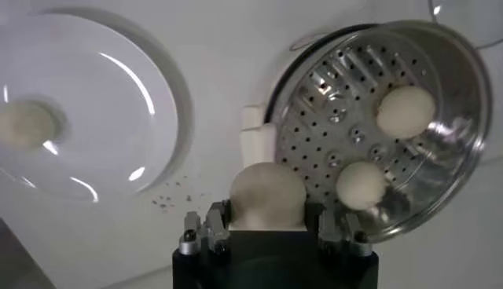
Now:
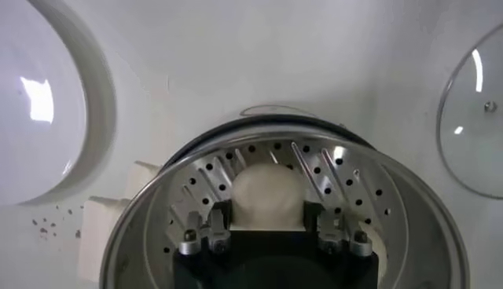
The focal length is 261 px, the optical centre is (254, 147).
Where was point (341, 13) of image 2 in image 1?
out of view
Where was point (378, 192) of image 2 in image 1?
[413, 62]
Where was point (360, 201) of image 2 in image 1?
[403, 73]
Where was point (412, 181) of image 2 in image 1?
[444, 33]
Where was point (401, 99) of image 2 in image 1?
out of view
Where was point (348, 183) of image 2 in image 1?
[392, 63]
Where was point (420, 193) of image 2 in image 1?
[450, 40]
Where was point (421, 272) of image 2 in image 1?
[457, 103]
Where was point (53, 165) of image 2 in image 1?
[157, 149]
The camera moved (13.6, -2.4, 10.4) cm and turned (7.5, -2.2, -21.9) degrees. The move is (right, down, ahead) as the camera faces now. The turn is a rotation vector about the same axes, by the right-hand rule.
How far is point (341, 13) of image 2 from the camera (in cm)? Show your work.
In image 1: out of view, so can't triangulate
Depth ≈ 35.4 cm
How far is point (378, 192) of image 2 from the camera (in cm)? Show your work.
In image 1: (413, 62)
Lens distortion: small
Without the rotation = (413, 62) rotated by (-7.5, 2.2, 21.9) degrees = (438, 163)
Shift in x = 438 - 378 = 60 px
Pixels from centre = 438 - 254 = 184 px
Depth = (focal length * move right - pixels from centre * move ahead) / shift = (261 * 13.6 - 184 * 10.4) / 60 = (3549.6 - 1913.6) / 60 = 1636 / 60 = 27.3 cm
